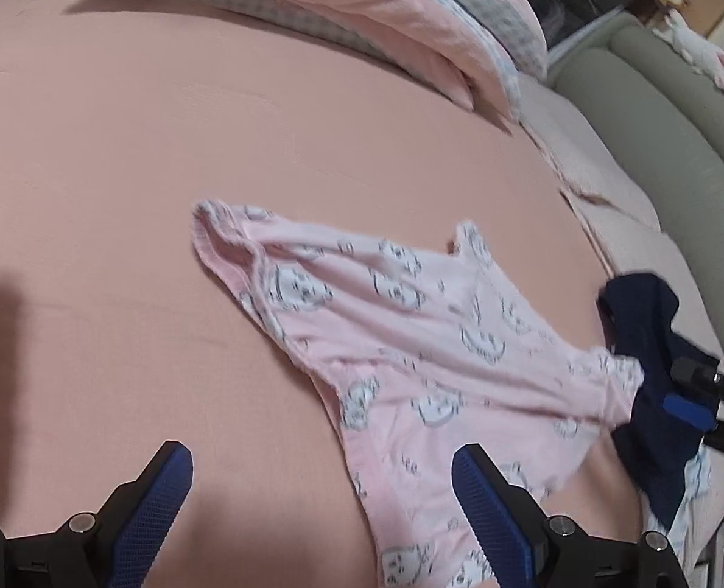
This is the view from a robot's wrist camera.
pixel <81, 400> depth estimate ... 15.1 centimetres
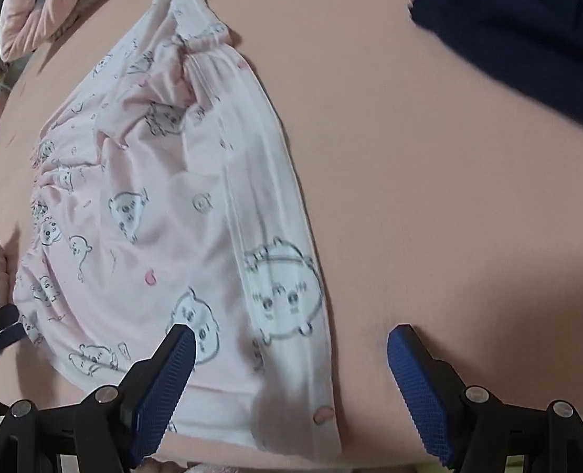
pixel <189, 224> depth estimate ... 16.7 centimetres
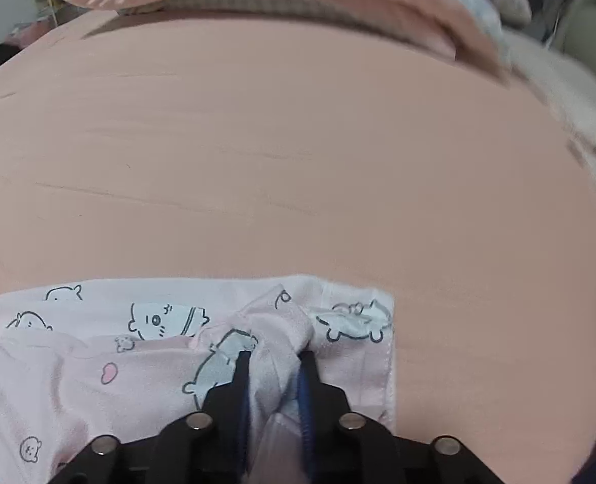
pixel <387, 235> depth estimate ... 18.9 centimetres
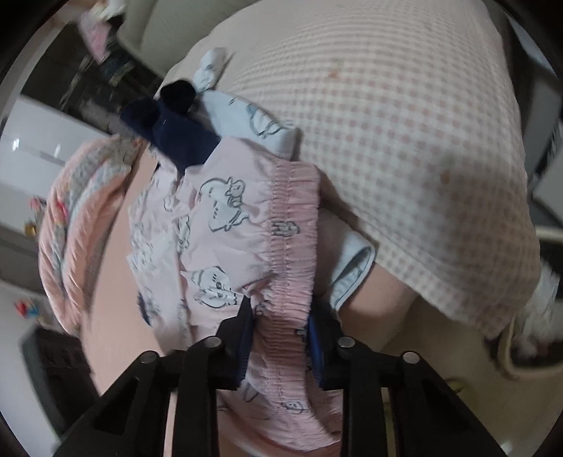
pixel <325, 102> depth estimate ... 7.3 centimetres
